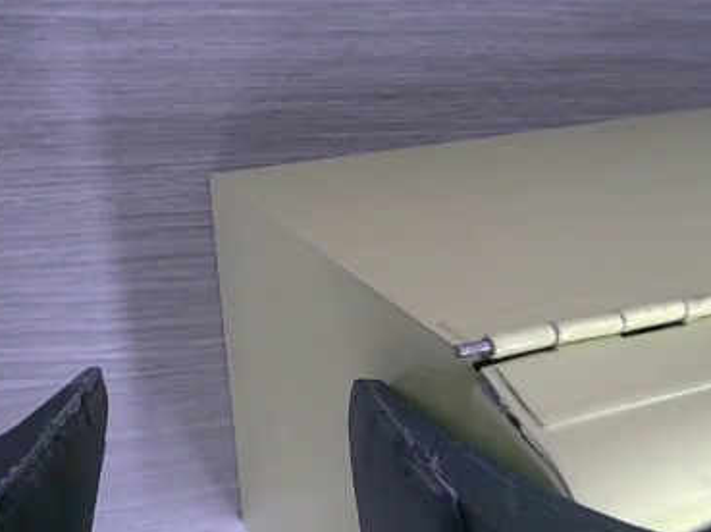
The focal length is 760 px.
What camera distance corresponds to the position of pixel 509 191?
0.706 feet

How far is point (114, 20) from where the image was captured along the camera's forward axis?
241mm

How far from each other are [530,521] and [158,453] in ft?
0.77

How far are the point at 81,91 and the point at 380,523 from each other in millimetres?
183

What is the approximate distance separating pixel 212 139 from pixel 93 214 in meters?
0.05

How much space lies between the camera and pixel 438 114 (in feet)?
0.98

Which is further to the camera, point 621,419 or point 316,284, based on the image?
point 316,284

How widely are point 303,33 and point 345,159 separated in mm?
47

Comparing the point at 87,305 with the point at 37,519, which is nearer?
the point at 37,519

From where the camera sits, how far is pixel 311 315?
0.18m

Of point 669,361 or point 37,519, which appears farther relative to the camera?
point 669,361

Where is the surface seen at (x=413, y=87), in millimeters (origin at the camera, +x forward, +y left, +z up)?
(290, -21, 66)

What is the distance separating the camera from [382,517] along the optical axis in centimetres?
11.8

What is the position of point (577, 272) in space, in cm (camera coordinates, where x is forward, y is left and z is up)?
(15.2, -4.2, -0.1)

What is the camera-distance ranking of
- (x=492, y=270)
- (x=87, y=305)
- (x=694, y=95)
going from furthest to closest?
(x=694, y=95)
(x=87, y=305)
(x=492, y=270)

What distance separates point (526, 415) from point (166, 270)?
0.607ft

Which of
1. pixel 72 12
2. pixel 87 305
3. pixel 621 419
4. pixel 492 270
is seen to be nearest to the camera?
pixel 621 419

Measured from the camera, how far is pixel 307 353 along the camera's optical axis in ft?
0.63

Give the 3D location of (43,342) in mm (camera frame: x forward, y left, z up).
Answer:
(259, 112, -27)

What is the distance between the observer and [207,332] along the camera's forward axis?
0.28 m

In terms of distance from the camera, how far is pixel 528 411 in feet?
0.37

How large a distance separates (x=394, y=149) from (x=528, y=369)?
183mm

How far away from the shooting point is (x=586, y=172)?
234 millimetres
